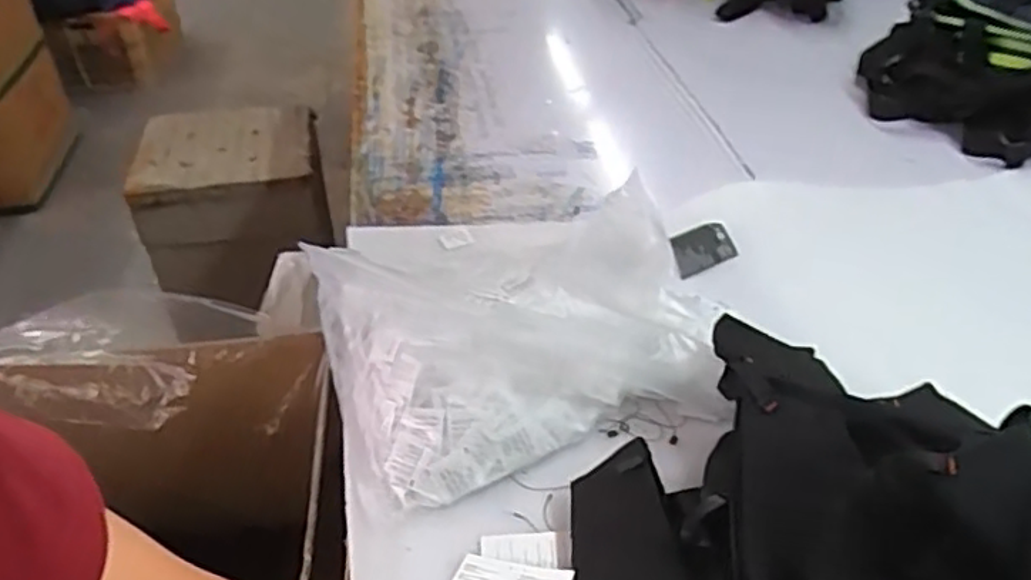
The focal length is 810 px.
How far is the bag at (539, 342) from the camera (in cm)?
85.5
